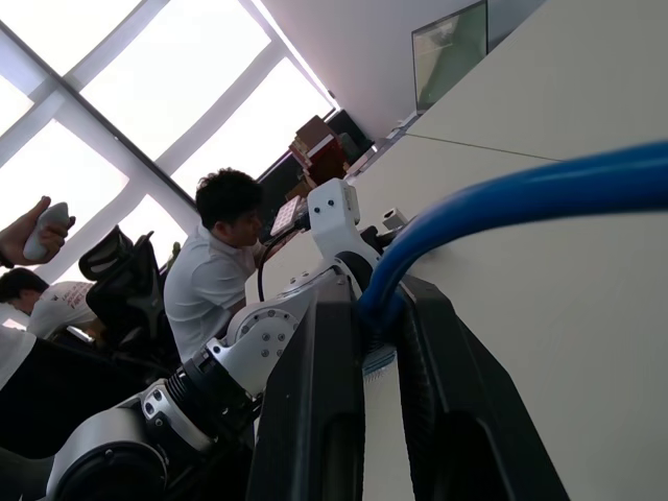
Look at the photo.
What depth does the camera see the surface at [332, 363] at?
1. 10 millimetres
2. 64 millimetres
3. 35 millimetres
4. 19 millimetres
2. 64 millimetres
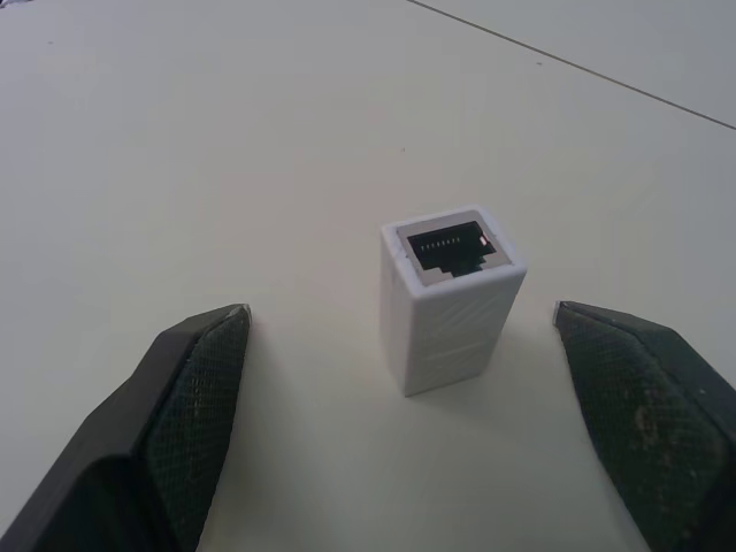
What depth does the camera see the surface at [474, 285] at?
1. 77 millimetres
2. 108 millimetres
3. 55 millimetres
1. 77 millimetres
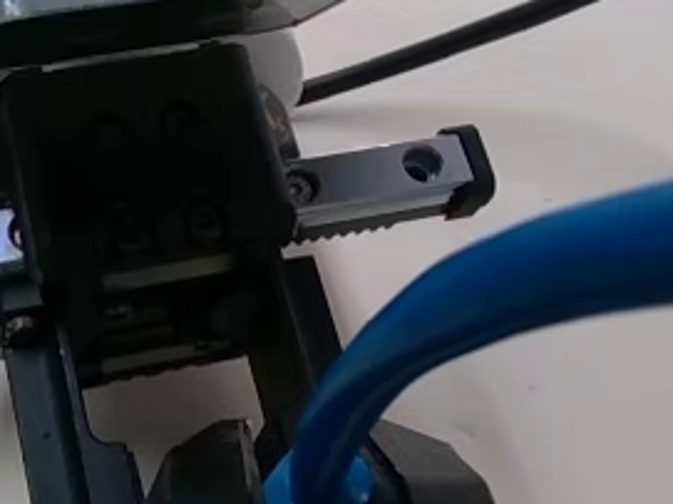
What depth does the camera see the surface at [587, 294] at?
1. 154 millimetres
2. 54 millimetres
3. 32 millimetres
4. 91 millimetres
2. 54 millimetres
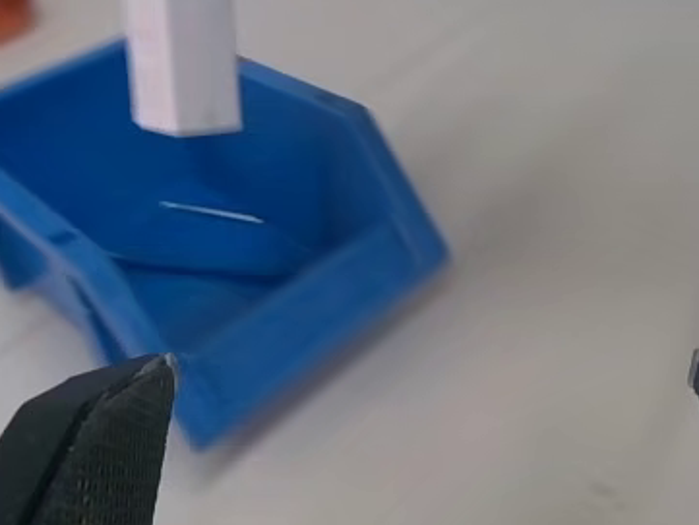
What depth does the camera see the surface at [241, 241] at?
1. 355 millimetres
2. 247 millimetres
1. 355 millimetres
